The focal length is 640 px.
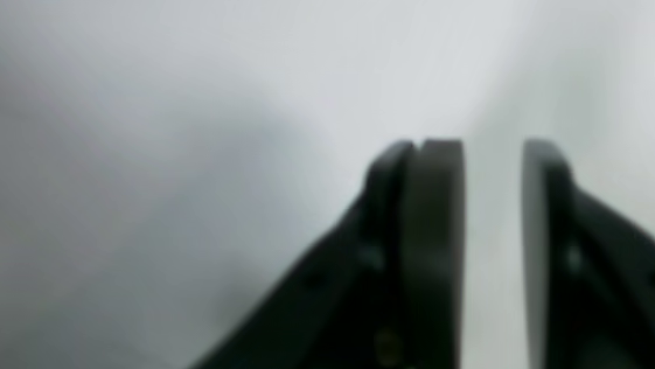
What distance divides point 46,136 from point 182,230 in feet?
0.20

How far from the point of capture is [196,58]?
252 millimetres

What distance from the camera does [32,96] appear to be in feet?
0.84

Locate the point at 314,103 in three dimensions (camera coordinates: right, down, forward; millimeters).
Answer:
(-3, -29, 239)

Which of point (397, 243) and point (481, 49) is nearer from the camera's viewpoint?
point (397, 243)

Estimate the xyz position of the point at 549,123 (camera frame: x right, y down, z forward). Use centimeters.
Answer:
(8.0, -2.3, 22.3)

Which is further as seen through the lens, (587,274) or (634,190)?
(634,190)

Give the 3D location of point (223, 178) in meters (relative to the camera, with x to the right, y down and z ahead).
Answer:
(-0.033, -0.002, 0.236)

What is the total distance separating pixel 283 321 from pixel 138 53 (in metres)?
0.20

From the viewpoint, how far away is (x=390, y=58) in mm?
240

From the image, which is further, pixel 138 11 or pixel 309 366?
pixel 138 11

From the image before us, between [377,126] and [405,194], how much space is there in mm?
140

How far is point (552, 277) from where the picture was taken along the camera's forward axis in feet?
0.28

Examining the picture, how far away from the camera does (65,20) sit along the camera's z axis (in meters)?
0.26

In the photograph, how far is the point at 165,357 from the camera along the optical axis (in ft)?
0.72

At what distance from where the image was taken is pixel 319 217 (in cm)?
22.6

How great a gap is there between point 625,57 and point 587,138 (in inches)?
1.45

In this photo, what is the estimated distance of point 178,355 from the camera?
219 millimetres

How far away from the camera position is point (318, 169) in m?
0.23

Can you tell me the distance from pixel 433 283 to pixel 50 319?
17.6cm

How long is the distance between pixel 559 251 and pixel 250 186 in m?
0.16
